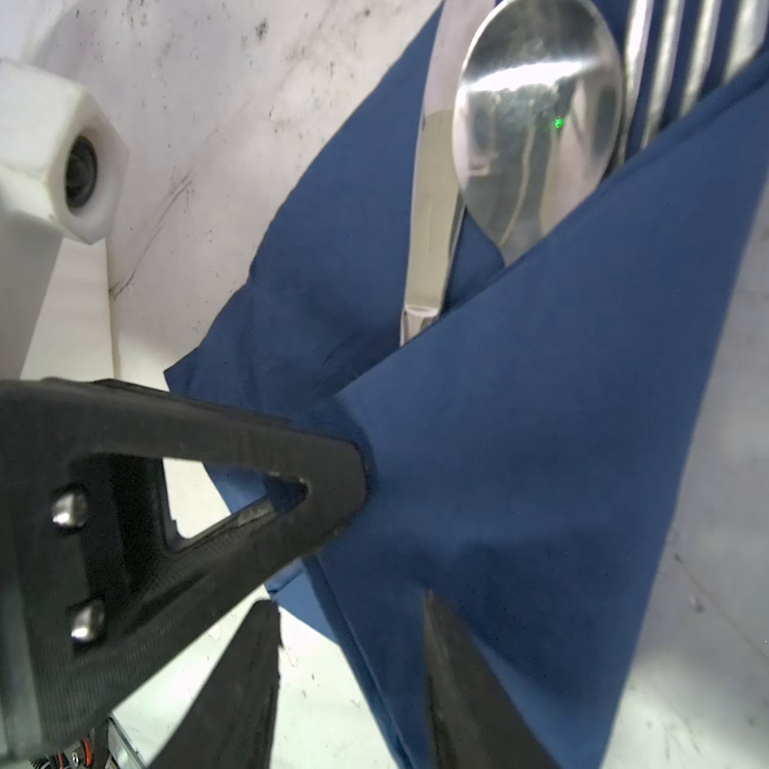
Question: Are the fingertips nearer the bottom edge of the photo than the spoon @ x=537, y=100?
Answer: Yes.

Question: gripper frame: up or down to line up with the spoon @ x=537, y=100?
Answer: The gripper should go up.

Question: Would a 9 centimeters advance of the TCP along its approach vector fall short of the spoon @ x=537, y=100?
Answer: No

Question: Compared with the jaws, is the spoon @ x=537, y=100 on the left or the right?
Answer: Right!

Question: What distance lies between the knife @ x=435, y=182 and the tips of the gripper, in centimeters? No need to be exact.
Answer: The knife @ x=435, y=182 is 10 centimeters away.

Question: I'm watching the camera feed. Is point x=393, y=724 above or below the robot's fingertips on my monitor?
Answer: Point x=393, y=724 appears below the robot's fingertips in the photo.

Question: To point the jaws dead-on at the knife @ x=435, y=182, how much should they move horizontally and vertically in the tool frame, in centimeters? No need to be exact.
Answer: Move 3 centimeters right and 8 centimeters up.

